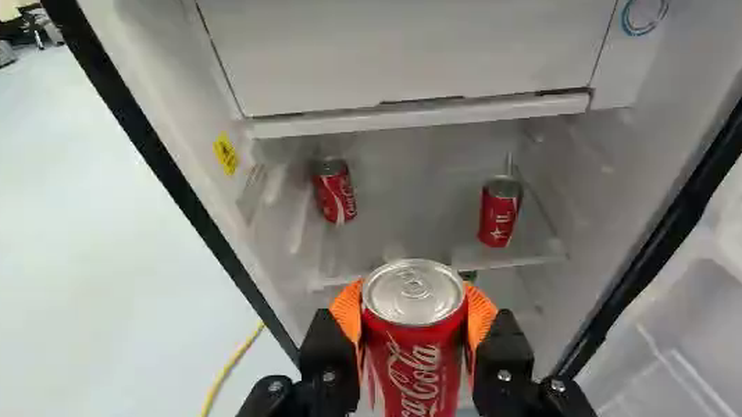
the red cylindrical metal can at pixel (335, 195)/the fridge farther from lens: the red cylindrical metal can
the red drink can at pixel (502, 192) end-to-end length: 0.109 metres
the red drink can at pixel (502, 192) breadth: 0.051 metres
